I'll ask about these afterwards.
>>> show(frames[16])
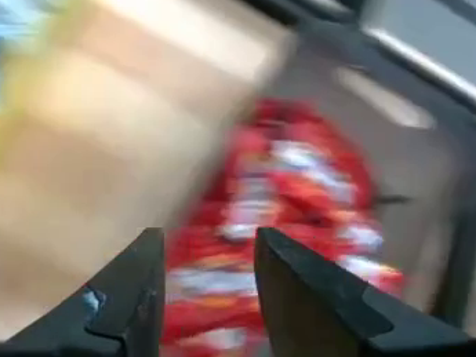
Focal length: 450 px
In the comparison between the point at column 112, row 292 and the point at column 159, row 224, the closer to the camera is the point at column 112, row 292.
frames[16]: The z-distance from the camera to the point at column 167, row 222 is 0.27 metres.
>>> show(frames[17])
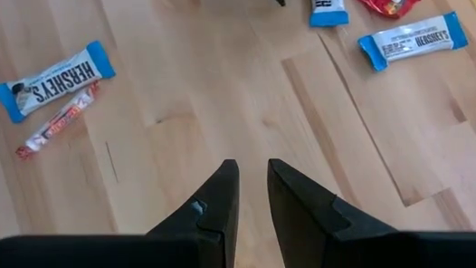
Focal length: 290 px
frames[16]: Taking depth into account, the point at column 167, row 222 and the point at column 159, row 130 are 0.06 metres apart.
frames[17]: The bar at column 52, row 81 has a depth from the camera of 0.24 metres.
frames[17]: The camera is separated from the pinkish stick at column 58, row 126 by 0.24 metres.
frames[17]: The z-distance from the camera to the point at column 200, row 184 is 0.24 metres.
